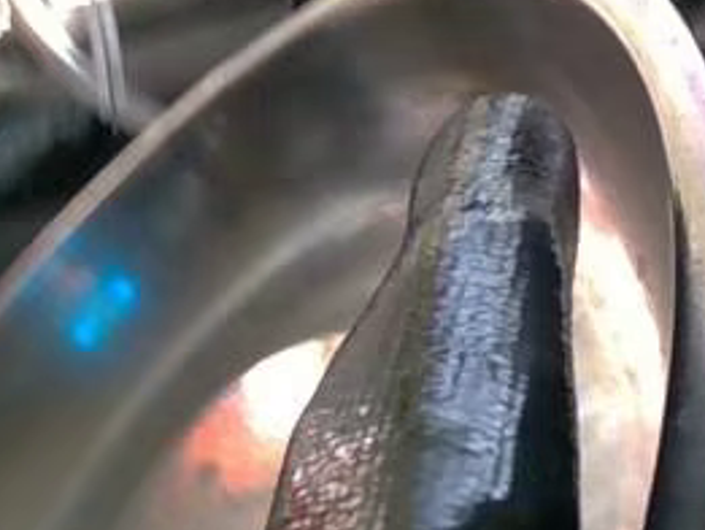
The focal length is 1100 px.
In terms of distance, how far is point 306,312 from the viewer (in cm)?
20.5

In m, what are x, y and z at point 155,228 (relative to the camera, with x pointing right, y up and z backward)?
(-0.038, 0.008, -0.223)

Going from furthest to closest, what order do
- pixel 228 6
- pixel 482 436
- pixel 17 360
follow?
pixel 228 6, pixel 17 360, pixel 482 436

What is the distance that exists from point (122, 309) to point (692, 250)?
162 mm

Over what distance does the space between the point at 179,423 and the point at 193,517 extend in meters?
0.02

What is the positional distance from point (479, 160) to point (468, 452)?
1.19 inches

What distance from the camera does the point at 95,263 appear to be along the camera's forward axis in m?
0.23

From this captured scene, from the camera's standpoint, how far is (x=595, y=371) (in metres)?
0.12

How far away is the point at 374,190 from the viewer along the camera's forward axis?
0.20 metres

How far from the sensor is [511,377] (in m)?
0.06

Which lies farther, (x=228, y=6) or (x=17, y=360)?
(x=228, y=6)

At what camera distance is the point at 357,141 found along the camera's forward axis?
7.68 inches

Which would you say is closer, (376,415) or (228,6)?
(376,415)

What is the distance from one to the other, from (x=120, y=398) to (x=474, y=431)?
0.17 metres

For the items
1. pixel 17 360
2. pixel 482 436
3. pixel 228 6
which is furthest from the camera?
pixel 228 6

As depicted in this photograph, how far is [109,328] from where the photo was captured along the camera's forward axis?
22.6cm

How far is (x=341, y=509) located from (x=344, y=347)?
0.049 ft

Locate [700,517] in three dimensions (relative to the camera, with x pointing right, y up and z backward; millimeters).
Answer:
(22, -16, -66)

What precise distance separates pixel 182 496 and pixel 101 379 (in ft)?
0.11

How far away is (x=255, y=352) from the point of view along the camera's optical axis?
0.21m

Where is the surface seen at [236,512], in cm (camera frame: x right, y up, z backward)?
(-1.9, -4.1, -19.2)

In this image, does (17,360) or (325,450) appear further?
(17,360)

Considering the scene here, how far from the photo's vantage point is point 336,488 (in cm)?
6.3
